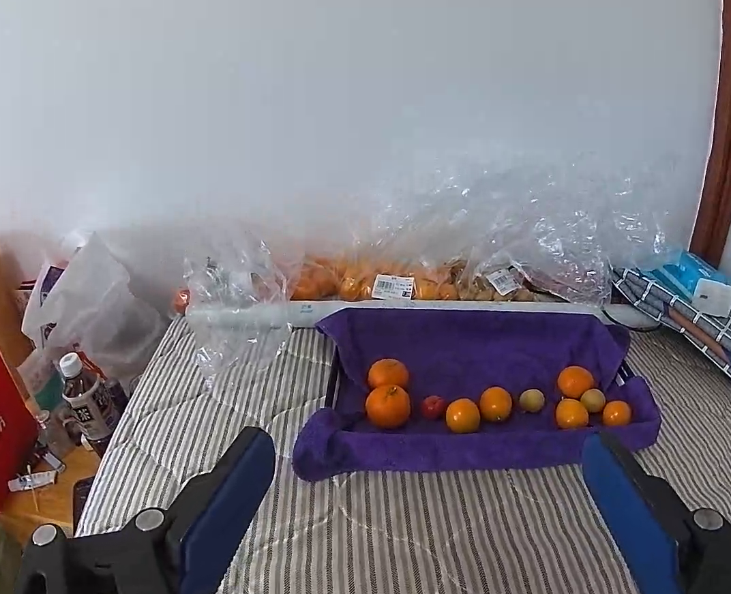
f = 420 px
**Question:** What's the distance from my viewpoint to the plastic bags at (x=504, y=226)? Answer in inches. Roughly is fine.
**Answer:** around 23in

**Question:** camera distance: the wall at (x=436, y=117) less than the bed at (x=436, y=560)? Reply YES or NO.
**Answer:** NO

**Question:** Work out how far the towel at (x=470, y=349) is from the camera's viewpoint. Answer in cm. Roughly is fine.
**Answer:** around 49cm

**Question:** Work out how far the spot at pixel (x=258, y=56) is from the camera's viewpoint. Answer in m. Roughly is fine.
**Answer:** around 0.53m

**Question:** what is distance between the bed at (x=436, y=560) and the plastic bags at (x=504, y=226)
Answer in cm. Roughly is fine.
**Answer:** around 47cm

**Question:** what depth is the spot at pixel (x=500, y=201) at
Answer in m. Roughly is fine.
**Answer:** around 0.60m

